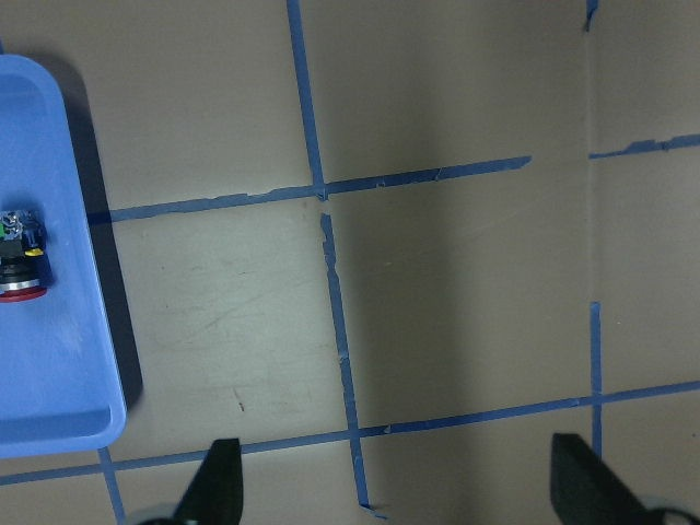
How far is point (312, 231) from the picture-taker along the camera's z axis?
449 mm

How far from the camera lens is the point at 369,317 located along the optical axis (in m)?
0.47

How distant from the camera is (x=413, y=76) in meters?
0.42

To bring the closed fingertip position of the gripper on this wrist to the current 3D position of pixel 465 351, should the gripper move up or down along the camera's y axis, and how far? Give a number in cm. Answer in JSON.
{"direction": "down", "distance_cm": 2.6}

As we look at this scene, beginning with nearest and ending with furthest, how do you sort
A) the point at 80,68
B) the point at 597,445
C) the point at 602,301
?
the point at 80,68, the point at 602,301, the point at 597,445

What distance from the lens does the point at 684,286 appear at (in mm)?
479

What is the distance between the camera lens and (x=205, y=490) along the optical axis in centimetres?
11.6

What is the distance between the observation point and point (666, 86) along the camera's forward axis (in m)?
0.43

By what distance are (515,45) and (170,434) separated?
471 millimetres

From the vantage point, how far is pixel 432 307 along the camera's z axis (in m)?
0.47

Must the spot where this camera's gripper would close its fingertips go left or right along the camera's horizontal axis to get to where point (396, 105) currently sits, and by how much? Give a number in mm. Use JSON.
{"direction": "right", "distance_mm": 24}

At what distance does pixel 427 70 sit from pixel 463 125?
0.06m

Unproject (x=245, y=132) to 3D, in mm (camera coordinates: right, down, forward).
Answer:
(-90, -111, 427)

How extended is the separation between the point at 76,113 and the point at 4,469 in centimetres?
34.9

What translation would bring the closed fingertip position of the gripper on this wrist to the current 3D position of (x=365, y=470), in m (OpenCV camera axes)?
(0.000, 0.149, 0.348)

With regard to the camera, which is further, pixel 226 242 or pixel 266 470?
pixel 266 470

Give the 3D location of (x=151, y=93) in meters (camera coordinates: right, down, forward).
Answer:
(-0.166, -0.141, 0.417)

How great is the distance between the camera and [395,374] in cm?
48.5

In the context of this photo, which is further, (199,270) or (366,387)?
(366,387)

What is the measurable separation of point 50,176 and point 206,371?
21.5cm

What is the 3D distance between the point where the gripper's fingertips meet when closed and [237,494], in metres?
0.05

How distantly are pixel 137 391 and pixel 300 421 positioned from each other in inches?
6.14

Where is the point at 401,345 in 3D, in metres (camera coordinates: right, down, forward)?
(0.046, 0.076, 0.478)

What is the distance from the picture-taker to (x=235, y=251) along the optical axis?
0.45m

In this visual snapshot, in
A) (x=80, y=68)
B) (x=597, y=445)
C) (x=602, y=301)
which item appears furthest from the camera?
(x=597, y=445)

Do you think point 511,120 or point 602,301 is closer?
point 511,120

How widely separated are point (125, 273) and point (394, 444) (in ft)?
0.99
